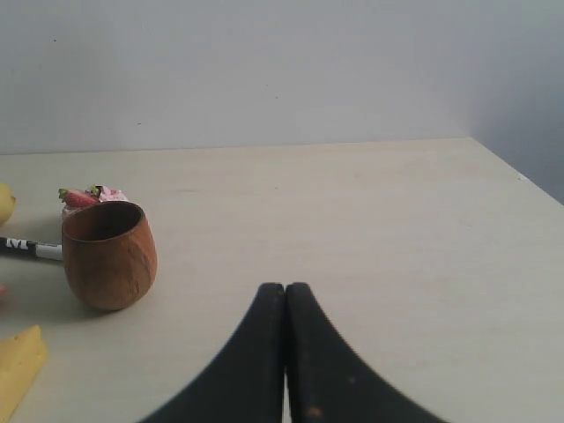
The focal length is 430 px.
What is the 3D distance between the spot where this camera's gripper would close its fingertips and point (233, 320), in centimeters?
26.4

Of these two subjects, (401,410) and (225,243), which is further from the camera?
(225,243)

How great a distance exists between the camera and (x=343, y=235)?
48.3 cm

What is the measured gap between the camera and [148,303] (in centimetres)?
38.7

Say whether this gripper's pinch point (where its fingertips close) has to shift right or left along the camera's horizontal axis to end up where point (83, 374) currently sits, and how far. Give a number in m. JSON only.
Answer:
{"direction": "left", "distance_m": 0.147}

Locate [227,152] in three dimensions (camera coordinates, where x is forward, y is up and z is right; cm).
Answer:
(67.9, 6.6, -8.2)

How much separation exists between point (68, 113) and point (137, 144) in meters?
0.103

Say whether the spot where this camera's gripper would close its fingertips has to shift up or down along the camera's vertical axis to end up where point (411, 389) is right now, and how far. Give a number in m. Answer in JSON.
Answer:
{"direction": "down", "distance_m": 0.106}

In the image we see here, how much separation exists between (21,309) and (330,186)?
14.62 inches

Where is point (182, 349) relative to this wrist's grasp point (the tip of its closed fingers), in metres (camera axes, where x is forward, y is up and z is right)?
(0.224, -0.089, -0.078)

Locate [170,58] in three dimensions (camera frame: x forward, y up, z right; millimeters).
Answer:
(617, 191, -155)

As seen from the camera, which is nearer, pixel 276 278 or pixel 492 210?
pixel 276 278

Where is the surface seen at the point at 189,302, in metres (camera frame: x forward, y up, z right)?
(0.388, -0.097, -0.082)

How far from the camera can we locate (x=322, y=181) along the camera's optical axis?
59.5cm

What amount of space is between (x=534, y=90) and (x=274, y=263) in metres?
0.548

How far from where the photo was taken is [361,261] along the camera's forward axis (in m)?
0.442

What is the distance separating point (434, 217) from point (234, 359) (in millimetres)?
479

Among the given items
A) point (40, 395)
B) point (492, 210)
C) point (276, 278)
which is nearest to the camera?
point (40, 395)

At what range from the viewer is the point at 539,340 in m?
0.355

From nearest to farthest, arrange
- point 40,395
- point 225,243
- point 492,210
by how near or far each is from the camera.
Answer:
point 40,395 → point 225,243 → point 492,210

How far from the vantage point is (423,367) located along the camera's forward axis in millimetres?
331

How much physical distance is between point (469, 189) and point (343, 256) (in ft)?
0.781

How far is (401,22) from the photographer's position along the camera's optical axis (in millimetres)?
626

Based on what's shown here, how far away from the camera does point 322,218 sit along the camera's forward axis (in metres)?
0.513

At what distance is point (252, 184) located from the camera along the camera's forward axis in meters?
0.585

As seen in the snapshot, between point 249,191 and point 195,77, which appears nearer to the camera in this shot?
point 249,191

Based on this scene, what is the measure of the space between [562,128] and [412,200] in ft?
1.279
